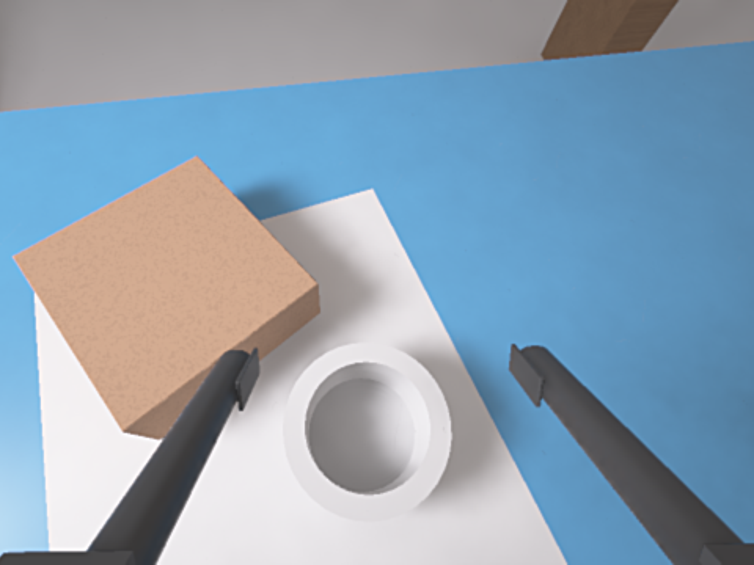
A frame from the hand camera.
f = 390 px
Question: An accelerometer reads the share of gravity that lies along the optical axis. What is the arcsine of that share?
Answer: Approximately 63 deg.

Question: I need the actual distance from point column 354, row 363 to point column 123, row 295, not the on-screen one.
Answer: Approximately 6.2 in.

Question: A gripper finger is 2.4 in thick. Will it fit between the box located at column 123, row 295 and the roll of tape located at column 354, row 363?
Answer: Nope.

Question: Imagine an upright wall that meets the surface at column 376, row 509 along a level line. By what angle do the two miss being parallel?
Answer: Approximately 90 deg.

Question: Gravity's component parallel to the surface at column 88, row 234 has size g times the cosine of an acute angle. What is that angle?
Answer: Approximately 90 deg.

